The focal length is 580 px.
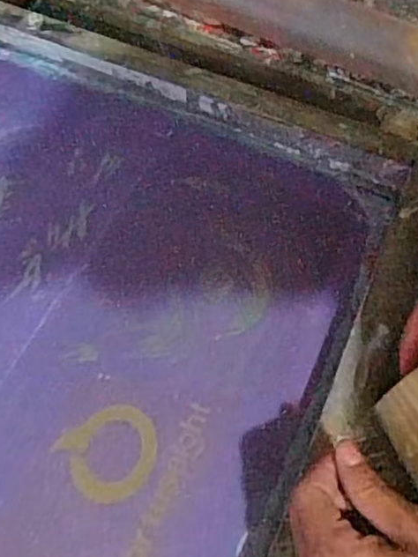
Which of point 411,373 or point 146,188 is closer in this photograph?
point 411,373

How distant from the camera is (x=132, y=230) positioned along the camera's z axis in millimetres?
523

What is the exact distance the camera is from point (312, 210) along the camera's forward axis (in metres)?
0.51

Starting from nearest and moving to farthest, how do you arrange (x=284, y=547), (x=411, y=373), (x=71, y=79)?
1. (x=411, y=373)
2. (x=284, y=547)
3. (x=71, y=79)

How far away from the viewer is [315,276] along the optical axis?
47.7 centimetres

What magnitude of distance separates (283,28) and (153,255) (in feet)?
0.89

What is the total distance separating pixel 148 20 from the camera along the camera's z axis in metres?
0.62

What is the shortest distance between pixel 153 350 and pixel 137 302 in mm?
43

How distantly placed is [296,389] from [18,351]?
0.21 metres

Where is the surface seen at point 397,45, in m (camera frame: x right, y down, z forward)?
(0.193, -0.237, 0.547)

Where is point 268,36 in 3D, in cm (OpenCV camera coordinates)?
(6.0, -25.0, 56.8)

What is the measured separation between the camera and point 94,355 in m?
0.48

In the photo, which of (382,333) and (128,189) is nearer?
(382,333)

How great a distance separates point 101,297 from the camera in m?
0.50

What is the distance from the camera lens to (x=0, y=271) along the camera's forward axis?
1.700 ft

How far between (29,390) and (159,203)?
0.17m

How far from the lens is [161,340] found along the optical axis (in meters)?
0.47

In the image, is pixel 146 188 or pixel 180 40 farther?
pixel 180 40

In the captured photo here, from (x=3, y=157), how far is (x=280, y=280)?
0.944 ft

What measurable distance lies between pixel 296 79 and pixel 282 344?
0.886ft

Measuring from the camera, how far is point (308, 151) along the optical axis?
1.692ft

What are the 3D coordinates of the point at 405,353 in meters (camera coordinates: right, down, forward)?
(0.115, 0.042, 0.347)

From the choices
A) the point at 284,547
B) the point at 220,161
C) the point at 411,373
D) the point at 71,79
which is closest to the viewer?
the point at 411,373
